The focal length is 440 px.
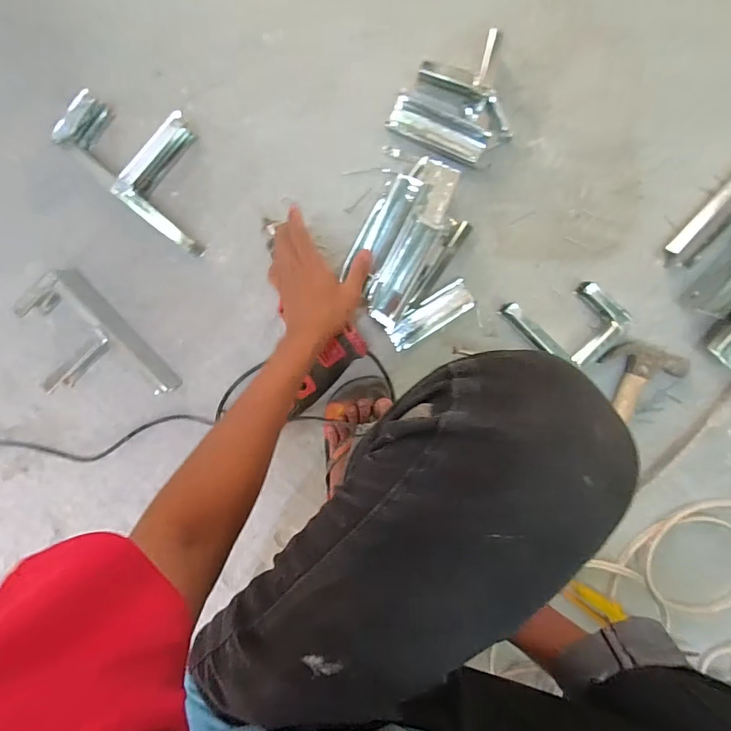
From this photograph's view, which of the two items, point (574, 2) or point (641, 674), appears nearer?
point (641, 674)

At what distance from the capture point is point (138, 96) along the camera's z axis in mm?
612

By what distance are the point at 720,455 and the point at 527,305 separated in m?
0.373

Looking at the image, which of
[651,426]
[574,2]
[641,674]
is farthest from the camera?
[651,426]

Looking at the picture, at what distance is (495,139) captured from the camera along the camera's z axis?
609mm

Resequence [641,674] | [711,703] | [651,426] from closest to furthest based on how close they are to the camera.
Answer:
[711,703] → [641,674] → [651,426]

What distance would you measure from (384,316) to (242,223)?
0.265 meters

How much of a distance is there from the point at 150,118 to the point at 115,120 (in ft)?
0.160

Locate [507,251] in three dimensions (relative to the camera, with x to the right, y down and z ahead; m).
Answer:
(0.209, -0.167, 0.641)

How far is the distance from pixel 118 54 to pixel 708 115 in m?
0.830

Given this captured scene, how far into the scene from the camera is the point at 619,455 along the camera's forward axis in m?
0.210

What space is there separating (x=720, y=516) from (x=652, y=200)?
492mm

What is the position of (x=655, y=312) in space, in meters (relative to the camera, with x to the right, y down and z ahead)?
(0.443, -0.081, 0.664)

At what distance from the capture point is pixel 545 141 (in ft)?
2.032

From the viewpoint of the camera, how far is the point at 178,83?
1.999 ft

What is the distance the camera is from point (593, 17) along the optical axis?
0.596 metres

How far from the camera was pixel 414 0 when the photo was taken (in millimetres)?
594

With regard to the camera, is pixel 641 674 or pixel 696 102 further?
pixel 696 102

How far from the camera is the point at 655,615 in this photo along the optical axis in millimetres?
696

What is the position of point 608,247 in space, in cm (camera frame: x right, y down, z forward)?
(36.0, -17.4, 64.4)

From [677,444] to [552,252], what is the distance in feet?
1.172

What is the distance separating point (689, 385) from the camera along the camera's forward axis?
2.167 feet
